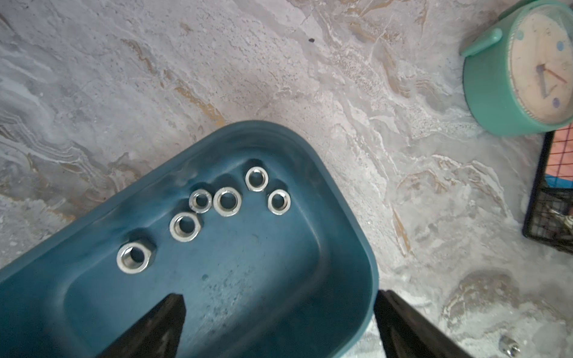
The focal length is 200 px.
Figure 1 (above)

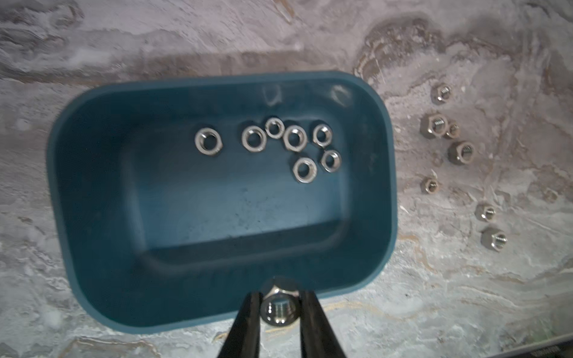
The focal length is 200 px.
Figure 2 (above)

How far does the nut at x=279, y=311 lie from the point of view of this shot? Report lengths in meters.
0.089 m.
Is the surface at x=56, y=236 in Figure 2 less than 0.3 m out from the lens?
Yep.
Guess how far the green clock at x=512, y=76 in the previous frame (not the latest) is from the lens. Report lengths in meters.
0.206 m.
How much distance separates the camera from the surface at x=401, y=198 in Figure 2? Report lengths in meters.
0.239 m.
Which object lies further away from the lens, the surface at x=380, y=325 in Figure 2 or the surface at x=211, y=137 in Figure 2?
The surface at x=380, y=325 in Figure 2.
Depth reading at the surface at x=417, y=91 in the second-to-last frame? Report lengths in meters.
0.228 m.
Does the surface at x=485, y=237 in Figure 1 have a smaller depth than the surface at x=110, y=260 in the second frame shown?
Nope.
